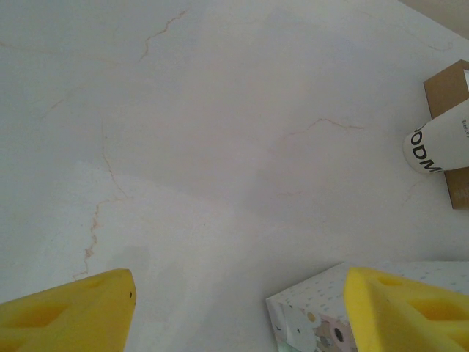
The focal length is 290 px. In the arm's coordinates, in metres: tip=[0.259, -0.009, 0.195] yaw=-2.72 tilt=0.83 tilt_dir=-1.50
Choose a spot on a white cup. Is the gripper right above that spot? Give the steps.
White cup: pixel (437, 147)
Where the gripper would land: (168, 276)
Gap right in the image ≈ 0.308 m
Gap up in the image ≈ 0.144 m
Image right, in the arm's axes = (cos(yaw), sin(yaw)) = (cos(-2.72), sin(-2.72)) = (-0.912, -0.409)
Image up, in the arm's axes = (-sin(yaw), cos(yaw)) = (0.409, -0.912)
Move = gap right × image right + gap up × image up = 0.308 × (-0.912, -0.409) + 0.144 × (0.409, -0.912) = (-0.222, -0.257) m
Goal = tip + move = (0.259, -0.009) + (-0.222, -0.257) = (0.037, -0.266) m
Distance to move = √((-0.222)² + (-0.257)²) = 0.340 m
Lined up (within 0.02 m)? 0.340 ≥ 0.02, so no
